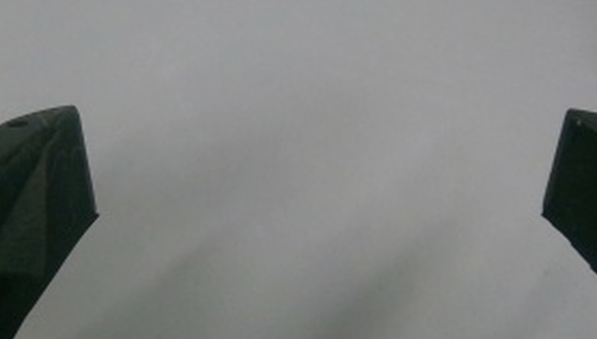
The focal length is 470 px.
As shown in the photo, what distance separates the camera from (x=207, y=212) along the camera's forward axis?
126 mm

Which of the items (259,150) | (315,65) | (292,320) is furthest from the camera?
(315,65)

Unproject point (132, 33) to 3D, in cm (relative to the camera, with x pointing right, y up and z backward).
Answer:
(-5.4, 4.4, -15.1)

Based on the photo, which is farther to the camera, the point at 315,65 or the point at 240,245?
the point at 315,65

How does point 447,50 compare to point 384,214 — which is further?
point 447,50

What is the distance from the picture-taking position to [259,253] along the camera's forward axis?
0.124 metres

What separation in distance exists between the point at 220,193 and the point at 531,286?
0.092 metres

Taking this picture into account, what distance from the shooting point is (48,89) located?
0.445 ft

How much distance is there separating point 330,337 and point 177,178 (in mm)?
58

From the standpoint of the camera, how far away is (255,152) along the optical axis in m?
0.138

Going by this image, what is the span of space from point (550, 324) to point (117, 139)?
131mm

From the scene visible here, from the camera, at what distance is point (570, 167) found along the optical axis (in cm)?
8.5

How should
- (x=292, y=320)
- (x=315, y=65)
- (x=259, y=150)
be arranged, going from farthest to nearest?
(x=315, y=65) → (x=259, y=150) → (x=292, y=320)

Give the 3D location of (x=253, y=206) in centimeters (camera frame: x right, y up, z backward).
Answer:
(-1.3, -1.0, -13.0)

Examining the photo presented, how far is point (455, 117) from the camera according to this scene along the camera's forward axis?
0.523 feet

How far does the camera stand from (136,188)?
126 millimetres

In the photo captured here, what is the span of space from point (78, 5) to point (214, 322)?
113 mm

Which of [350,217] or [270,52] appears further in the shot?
[270,52]

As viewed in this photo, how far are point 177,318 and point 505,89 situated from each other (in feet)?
0.447

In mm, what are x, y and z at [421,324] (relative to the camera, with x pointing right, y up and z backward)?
(32, -40, -122)

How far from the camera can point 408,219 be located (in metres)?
0.137

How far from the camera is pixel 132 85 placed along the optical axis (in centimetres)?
14.2
